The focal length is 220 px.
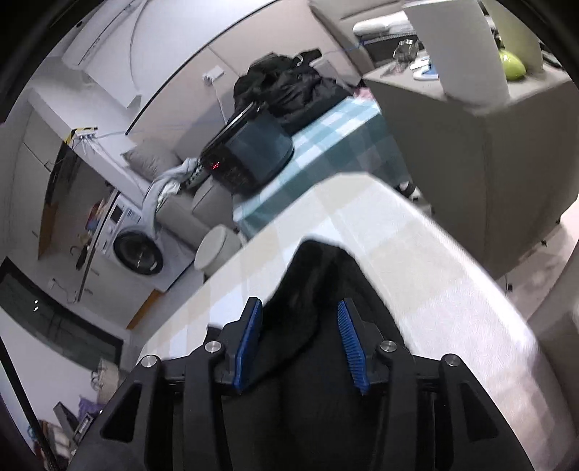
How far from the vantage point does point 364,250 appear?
209mm

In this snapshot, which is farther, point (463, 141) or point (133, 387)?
point (463, 141)

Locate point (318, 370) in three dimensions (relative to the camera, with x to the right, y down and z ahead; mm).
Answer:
(16, 96, 155)

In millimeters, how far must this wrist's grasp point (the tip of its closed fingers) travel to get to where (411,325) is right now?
88

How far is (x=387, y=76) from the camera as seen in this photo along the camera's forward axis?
304 mm

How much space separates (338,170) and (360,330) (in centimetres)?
58.9

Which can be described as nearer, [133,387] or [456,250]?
[133,387]

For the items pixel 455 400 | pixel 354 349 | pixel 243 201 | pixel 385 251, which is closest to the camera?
pixel 455 400

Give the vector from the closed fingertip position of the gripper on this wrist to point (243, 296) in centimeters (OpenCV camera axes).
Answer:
(-7.4, 2.7, 15.7)

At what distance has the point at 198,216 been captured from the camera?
1388 mm

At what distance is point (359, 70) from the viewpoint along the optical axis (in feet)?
4.931

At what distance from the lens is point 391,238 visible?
0.197 m

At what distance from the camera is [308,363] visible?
163mm

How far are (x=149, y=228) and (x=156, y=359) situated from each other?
5.250 feet

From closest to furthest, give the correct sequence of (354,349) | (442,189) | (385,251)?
1. (354,349)
2. (385,251)
3. (442,189)

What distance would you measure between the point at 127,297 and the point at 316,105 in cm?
266.2

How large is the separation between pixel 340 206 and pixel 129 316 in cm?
305.6

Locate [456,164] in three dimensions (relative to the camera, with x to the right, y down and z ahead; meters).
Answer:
(0.245, -0.130, 0.258)

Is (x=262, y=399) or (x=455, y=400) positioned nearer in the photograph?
(x=455, y=400)

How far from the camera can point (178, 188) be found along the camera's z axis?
4.380 feet

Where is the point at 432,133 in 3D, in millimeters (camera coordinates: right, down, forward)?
(215, -184, 271)

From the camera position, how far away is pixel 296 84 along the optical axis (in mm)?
793

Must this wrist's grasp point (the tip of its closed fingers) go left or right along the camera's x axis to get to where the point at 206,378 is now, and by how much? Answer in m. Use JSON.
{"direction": "left", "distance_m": 0.031}

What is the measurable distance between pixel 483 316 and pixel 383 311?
8.1 centimetres

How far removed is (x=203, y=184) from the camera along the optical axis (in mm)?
1430

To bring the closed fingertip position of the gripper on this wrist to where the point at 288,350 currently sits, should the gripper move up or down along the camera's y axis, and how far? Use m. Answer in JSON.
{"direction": "down", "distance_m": 0.051}

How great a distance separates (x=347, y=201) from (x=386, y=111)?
1.054 ft
